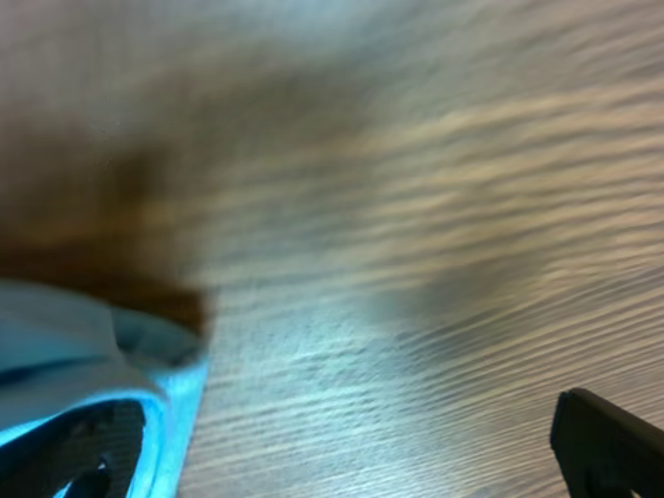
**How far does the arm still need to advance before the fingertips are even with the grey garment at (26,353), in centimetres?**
2.5 cm.

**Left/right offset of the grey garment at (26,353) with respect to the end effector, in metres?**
Left 0.087 m.

